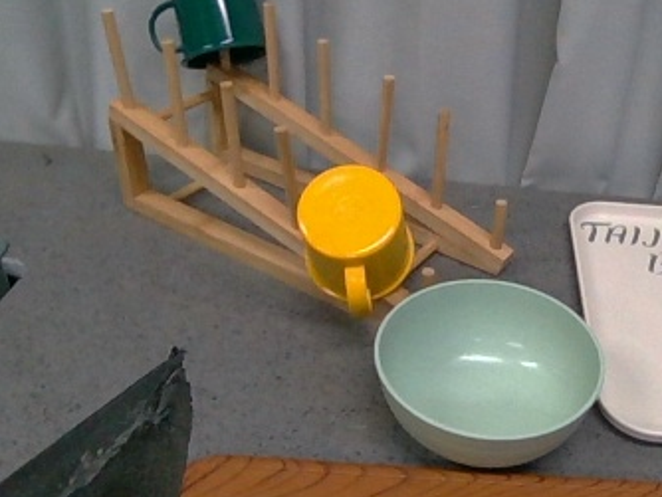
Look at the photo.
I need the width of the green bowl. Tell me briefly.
Around 133 mm, I'd say.
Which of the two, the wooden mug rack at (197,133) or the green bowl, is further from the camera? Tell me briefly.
The wooden mug rack, I'd say.
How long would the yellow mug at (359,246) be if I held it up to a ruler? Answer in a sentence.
I'd say 96 mm.
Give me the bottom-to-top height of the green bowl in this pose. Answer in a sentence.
I'd say 59 mm.
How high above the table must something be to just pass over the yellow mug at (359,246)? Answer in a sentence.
Its top is 122 mm up.
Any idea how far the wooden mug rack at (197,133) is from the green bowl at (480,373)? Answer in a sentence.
That's roughly 357 mm.
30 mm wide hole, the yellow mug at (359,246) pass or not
no
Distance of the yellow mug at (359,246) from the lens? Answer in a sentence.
The yellow mug at (359,246) sits about 492 mm away.
